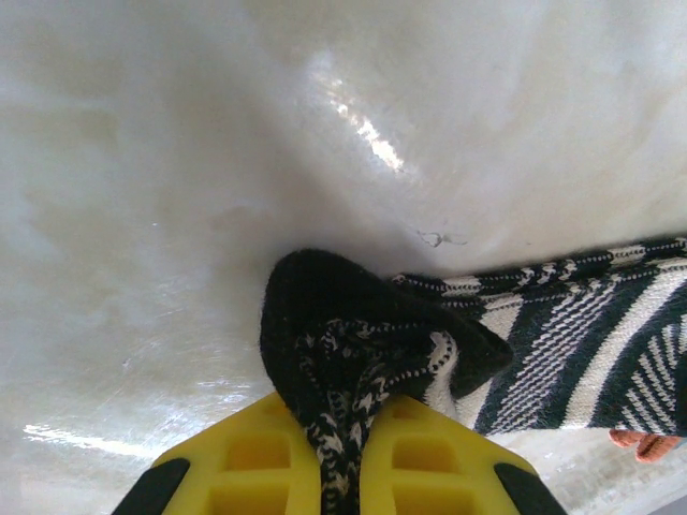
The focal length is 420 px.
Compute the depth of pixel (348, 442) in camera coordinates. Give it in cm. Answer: Somewhere near 7.0 centimetres.
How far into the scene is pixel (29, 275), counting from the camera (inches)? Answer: 2.7 inches.
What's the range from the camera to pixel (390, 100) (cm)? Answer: Depth: 6.7 centimetres.
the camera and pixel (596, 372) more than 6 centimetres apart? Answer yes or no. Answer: Yes.
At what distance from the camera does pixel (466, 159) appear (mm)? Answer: I'd estimate 79 millimetres.
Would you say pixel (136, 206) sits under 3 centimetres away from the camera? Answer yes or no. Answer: No.
